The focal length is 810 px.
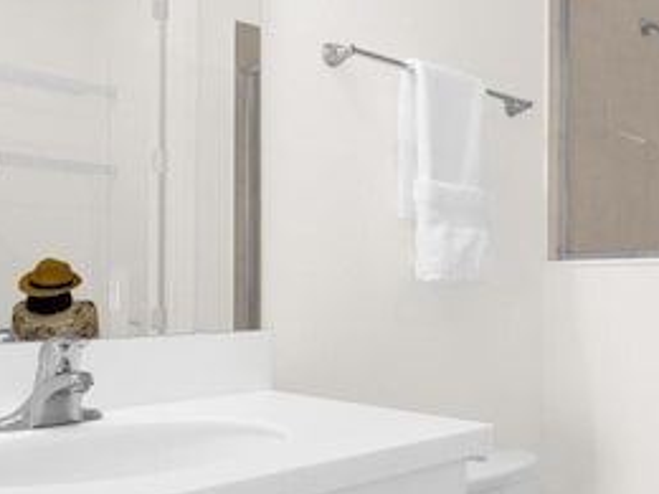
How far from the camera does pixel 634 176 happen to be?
1961mm

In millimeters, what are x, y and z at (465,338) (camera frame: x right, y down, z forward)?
(319, 214, 1877)

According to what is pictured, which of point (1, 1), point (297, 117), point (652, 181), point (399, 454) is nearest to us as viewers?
point (399, 454)

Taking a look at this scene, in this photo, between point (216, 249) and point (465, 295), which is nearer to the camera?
point (216, 249)

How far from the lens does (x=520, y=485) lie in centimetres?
158

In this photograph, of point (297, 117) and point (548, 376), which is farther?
point (548, 376)

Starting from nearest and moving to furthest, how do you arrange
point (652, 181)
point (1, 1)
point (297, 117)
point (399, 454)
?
point (399, 454) < point (1, 1) < point (297, 117) < point (652, 181)

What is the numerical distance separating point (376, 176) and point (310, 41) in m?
0.29

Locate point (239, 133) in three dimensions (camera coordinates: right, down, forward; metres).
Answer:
(-0.15, -0.20, 1.57)

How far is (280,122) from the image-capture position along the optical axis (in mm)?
1599

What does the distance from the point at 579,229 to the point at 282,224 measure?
875 millimetres

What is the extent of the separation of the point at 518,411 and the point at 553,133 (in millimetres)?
745

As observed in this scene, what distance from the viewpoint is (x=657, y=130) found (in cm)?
193

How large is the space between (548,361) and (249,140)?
3.28 ft

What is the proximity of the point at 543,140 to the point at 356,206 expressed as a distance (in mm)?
678

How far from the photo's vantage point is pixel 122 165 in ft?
4.73

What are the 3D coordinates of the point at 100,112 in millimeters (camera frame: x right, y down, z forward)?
(-343, -206, 1416)

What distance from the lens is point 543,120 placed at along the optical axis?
2.10m

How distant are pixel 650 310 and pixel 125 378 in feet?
3.86

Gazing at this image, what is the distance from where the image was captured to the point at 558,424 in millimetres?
2047

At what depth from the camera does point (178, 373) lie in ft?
4.73

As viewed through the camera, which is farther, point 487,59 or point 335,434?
point 487,59

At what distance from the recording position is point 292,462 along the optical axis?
92cm
